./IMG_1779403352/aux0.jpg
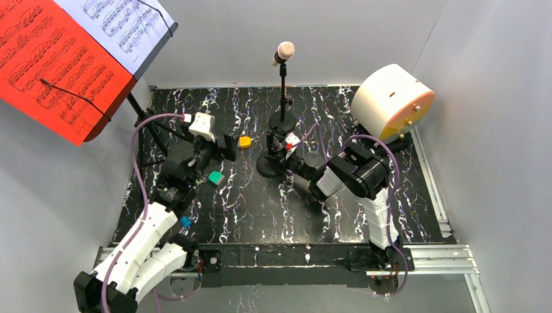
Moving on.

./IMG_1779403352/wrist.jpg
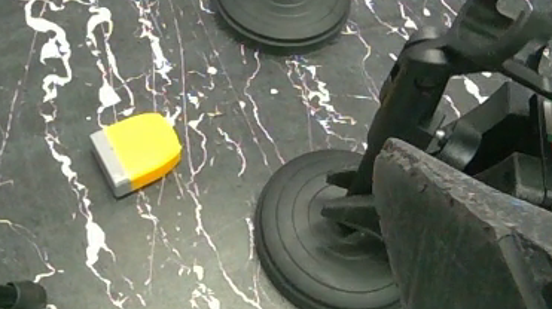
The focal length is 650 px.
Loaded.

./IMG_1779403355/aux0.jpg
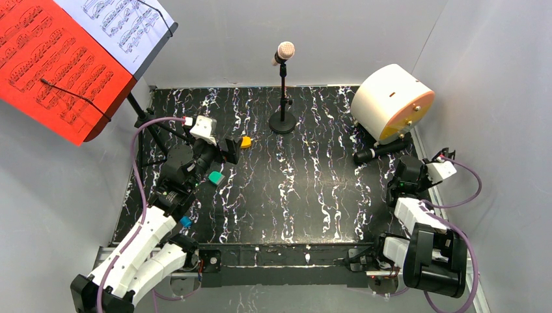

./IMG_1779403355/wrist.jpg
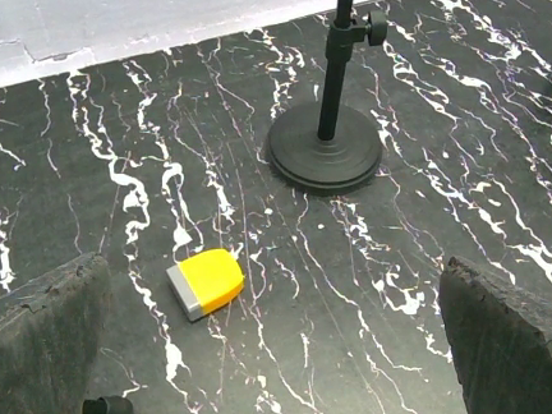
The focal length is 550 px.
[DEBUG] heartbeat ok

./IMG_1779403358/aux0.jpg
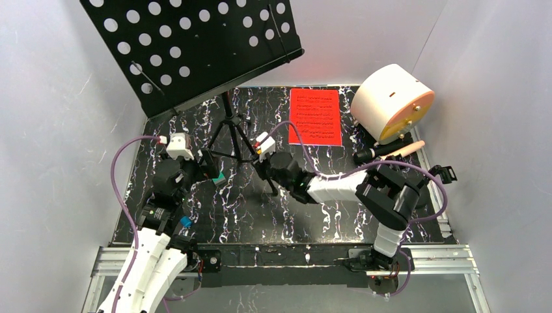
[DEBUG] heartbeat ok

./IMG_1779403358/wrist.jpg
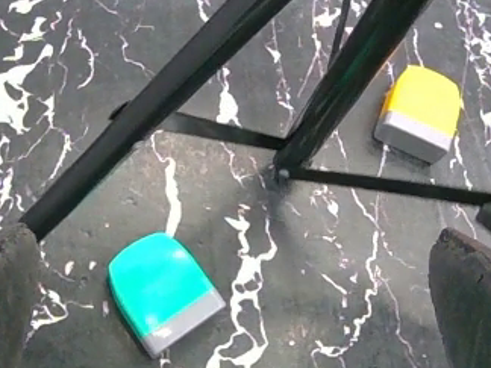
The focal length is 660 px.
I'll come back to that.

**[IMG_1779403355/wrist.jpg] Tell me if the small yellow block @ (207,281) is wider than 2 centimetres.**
yes

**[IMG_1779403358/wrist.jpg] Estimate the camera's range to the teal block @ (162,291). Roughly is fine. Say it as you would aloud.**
thirty-two centimetres

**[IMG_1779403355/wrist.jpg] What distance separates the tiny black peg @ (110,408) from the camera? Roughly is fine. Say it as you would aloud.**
thirty-six centimetres

